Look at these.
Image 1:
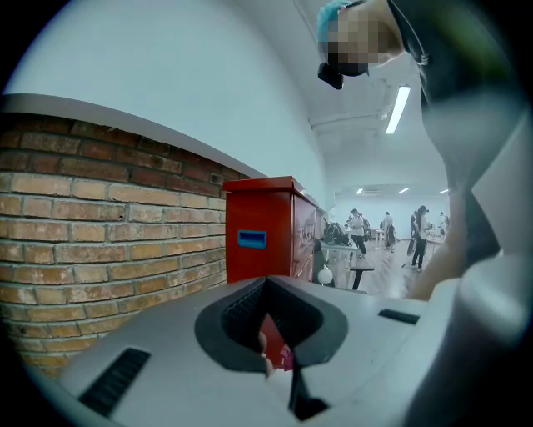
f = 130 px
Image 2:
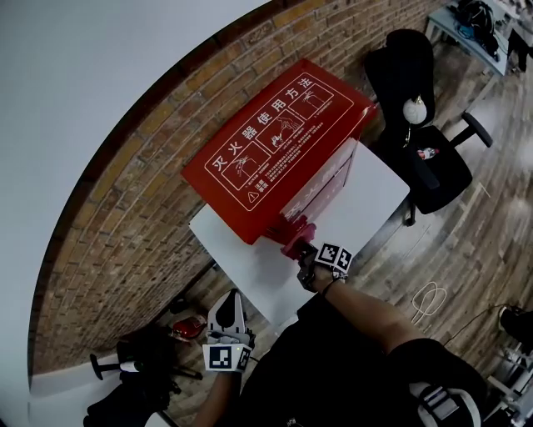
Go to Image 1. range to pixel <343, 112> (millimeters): 1399
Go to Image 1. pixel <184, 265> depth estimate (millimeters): 414
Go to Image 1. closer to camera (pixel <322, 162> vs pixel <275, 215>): pixel <275, 215>
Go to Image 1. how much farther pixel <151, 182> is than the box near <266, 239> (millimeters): 58
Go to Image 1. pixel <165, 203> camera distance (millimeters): 366
